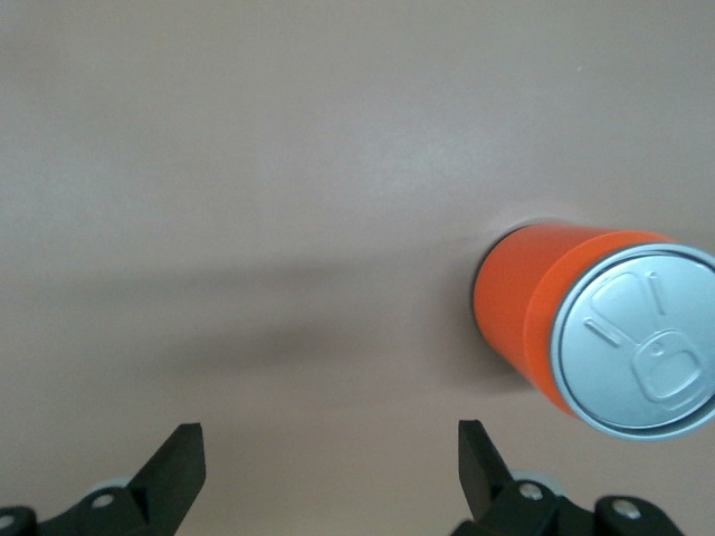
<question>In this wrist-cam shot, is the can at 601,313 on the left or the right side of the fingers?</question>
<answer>Right</answer>
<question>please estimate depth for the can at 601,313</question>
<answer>34.5 cm</answer>
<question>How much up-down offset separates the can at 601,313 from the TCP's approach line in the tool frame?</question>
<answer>0.4 cm up</answer>
